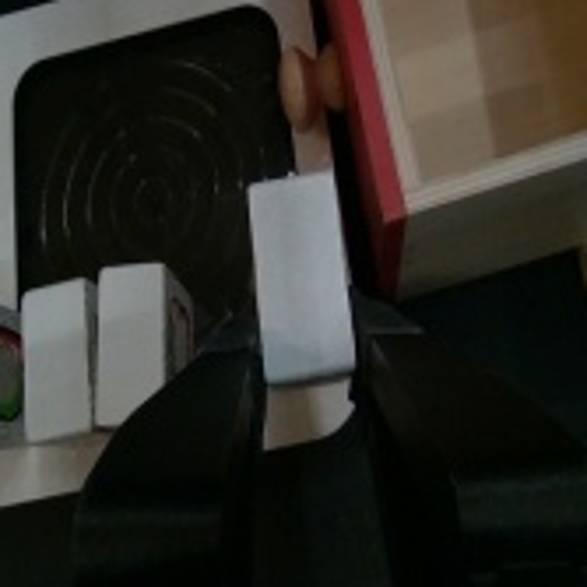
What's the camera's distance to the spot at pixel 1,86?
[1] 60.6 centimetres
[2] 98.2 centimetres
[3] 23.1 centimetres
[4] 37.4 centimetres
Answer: [3] 23.1 centimetres
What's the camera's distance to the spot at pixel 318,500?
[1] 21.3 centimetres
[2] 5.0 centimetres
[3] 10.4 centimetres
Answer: [1] 21.3 centimetres
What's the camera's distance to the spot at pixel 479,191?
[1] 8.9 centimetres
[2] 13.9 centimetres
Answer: [2] 13.9 centimetres
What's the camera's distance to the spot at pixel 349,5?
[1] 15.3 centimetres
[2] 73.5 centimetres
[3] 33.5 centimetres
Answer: [1] 15.3 centimetres
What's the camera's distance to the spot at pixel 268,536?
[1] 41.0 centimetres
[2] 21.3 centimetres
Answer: [2] 21.3 centimetres
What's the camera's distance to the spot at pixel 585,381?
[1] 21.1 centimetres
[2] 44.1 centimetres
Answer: [1] 21.1 centimetres
